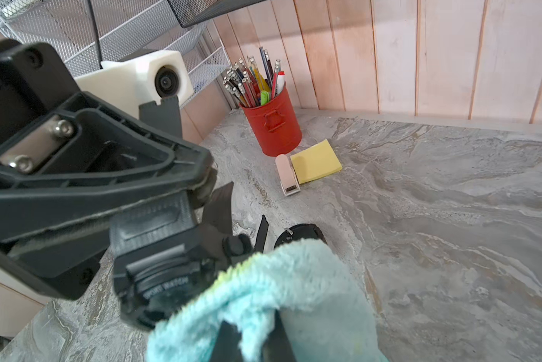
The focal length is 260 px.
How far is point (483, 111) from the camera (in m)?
0.406
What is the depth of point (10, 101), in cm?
10.5
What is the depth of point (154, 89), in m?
0.167
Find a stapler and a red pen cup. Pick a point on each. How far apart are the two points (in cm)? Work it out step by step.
Stapler: at (286, 175), depth ≈ 44.2 cm
Red pen cup: at (272, 124), depth ≈ 49.3 cm
Offset in the image plane ≈ 9.2 cm
Depth offset = 49.3 − 44.2 = 5.1 cm
Total distance = √(offset in the image plane² + depth offset²) = √(9.2² + 5.1²) = 10.5 cm
